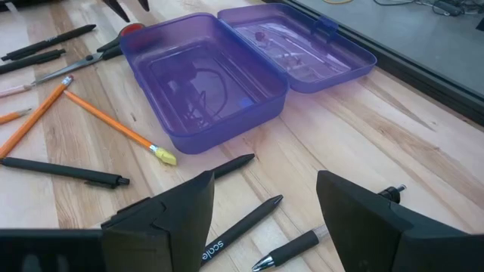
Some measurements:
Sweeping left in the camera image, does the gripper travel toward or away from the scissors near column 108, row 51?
toward
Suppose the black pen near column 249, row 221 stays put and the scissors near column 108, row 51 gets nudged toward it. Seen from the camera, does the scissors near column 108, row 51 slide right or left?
right
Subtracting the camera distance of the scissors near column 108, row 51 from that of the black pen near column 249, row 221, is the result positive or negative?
negative
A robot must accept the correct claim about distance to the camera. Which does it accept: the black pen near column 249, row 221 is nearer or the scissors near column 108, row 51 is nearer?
the black pen is nearer
